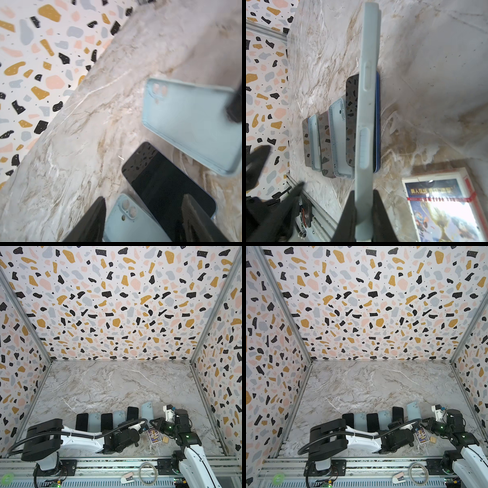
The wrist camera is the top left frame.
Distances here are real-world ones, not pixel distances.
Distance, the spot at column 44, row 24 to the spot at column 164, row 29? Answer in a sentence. A straight line from the spot at column 44, row 24 to the spot at column 164, row 29 would be 397 millimetres long.
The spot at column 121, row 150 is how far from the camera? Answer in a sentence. Relative to the camera, the spot at column 121, row 150 sits at a depth of 289 millimetres.
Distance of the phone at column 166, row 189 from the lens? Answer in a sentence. Relative to the camera, the phone at column 166, row 189 sits at a depth of 188 millimetres.
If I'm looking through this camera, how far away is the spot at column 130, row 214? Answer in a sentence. The spot at column 130, row 214 lies at roughly 215 millimetres from the camera.
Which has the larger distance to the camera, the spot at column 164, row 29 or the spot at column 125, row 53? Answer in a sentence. Given the spot at column 164, row 29 and the spot at column 125, row 53, the farther one from the lens is the spot at column 125, row 53.
